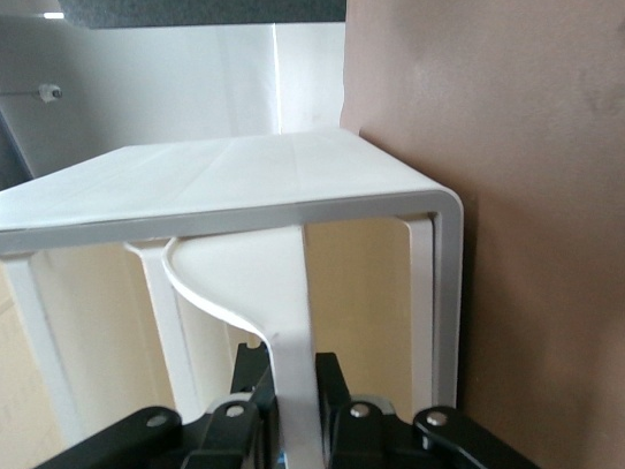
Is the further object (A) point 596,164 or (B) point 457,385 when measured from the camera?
(B) point 457,385

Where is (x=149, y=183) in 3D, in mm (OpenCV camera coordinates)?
(-106, -33, 295)

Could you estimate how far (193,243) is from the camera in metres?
0.215

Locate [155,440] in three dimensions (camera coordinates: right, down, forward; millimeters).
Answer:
(-37, 48, 107)

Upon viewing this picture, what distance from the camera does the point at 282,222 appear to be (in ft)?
0.699

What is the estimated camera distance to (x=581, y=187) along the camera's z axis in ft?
0.461

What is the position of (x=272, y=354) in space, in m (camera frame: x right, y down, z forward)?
(-0.012, 0.036, 0.137)

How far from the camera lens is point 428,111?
28.4 cm

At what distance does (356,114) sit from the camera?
0.548 meters

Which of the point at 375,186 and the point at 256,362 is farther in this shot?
the point at 375,186

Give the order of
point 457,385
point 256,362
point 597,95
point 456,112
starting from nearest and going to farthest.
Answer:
point 597,95 < point 256,362 < point 456,112 < point 457,385

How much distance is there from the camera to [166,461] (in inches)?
4.30

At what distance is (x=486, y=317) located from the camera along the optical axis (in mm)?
220

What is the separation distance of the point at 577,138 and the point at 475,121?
0.259ft

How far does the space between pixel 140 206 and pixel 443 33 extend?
192 mm

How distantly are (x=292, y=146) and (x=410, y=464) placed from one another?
337 mm

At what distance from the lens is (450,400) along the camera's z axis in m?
0.258

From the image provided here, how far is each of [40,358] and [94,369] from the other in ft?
0.128

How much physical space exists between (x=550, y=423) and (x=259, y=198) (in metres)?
0.159

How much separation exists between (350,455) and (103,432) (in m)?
0.061

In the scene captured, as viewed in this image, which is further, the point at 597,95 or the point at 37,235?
the point at 37,235

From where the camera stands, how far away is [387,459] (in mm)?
105

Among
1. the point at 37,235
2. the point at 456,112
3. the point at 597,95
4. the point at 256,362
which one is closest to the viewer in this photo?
the point at 597,95
